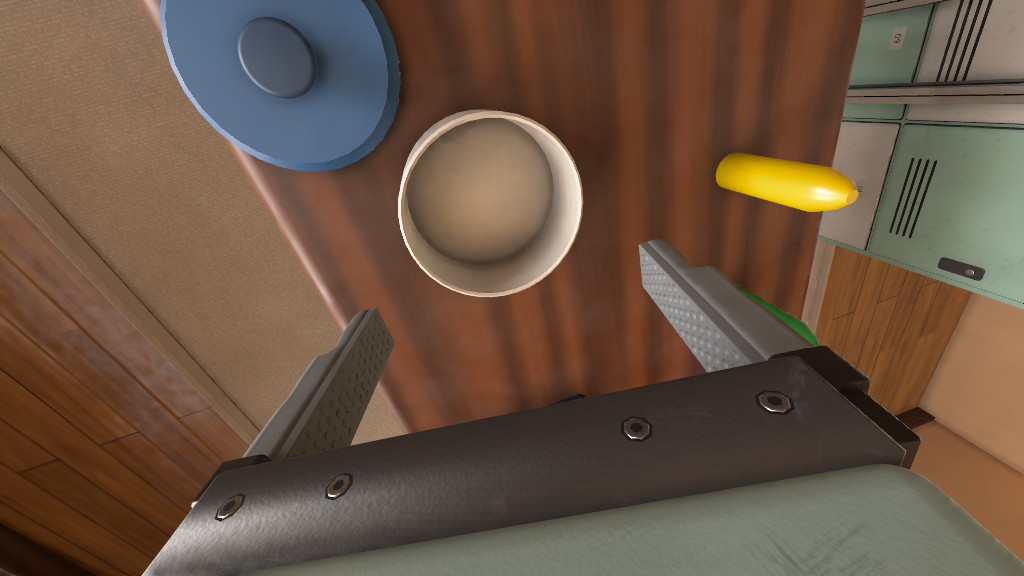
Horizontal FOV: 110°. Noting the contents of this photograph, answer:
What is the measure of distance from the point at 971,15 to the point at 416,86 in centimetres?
84.7

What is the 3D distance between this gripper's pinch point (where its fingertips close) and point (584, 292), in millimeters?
172

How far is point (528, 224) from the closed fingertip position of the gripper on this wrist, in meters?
0.13

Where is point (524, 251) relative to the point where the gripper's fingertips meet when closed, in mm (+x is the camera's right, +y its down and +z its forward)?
(11, -32, 122)

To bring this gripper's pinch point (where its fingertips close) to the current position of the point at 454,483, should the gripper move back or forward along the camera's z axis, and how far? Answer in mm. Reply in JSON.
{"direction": "back", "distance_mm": 97}

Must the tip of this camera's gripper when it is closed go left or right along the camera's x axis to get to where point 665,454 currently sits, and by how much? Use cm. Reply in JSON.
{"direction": "right", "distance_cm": 2.3}

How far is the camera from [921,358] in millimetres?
1982

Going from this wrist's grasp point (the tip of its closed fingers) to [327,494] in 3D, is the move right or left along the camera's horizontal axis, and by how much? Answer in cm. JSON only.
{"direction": "left", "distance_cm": 3.0}

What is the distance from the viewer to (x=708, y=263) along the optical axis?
329mm

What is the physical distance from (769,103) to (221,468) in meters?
0.37

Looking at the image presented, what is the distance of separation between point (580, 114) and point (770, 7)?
0.14 meters

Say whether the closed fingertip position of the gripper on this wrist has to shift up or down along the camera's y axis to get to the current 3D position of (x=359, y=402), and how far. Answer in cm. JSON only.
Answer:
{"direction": "down", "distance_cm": 3.6}

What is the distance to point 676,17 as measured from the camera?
231 mm

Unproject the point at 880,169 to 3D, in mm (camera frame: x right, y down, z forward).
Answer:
(720, -232, 701)

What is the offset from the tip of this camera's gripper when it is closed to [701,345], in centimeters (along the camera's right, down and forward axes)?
(5.5, 1.3, -5.1)

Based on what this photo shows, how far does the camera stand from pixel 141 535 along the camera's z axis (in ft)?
4.31

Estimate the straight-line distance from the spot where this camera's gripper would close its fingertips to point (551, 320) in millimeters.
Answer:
171

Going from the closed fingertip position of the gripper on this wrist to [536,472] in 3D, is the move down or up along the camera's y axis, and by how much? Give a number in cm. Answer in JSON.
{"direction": "down", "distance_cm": 2.4}

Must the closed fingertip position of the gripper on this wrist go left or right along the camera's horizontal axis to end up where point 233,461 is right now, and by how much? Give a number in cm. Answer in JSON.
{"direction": "left", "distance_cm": 6.6}

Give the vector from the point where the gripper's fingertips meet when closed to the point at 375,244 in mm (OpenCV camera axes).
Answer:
(-95, -34, 101)
